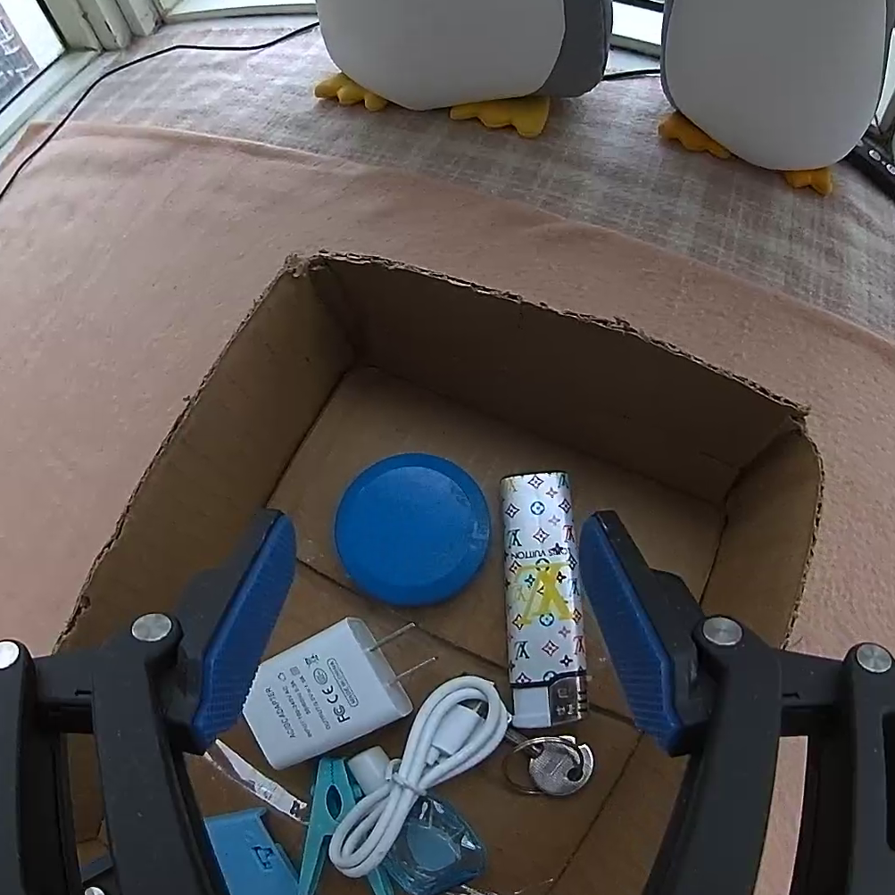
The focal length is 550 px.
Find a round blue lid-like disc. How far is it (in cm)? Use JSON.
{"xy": [410, 524], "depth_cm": 16.5}
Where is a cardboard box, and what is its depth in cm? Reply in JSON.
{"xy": [355, 363], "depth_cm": 21.2}
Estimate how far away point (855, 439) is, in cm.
17.4
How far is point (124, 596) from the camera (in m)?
0.139
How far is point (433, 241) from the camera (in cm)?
24.4
